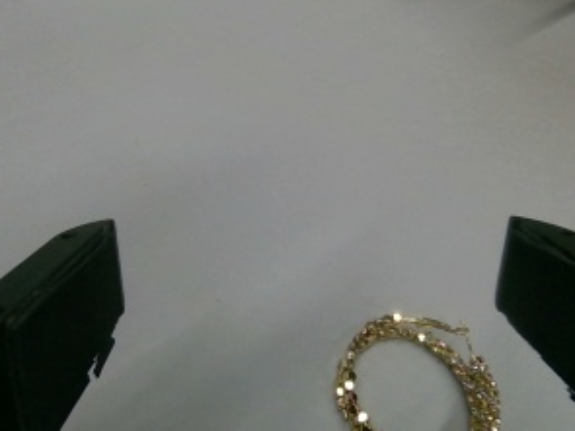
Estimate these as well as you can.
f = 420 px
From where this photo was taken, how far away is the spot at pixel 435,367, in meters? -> approximately 0.133m
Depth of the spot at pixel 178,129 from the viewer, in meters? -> approximately 0.187m
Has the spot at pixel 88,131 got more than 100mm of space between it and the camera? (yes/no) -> yes
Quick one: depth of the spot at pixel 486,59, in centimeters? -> approximately 25.7cm
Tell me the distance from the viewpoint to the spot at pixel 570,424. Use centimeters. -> approximately 12.8cm
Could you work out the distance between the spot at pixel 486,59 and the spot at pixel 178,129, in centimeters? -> approximately 19.0cm
